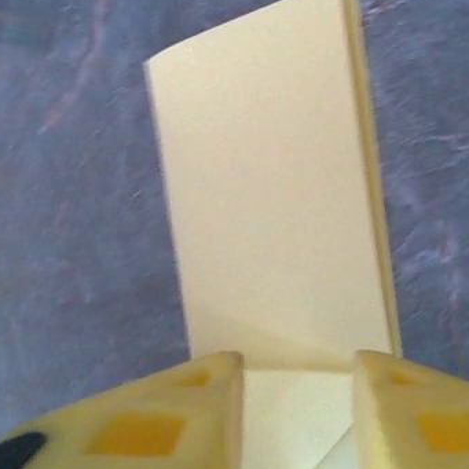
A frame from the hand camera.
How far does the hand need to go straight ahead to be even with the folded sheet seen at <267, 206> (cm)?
8.1
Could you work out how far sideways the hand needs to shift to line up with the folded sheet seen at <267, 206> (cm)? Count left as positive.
+1.0
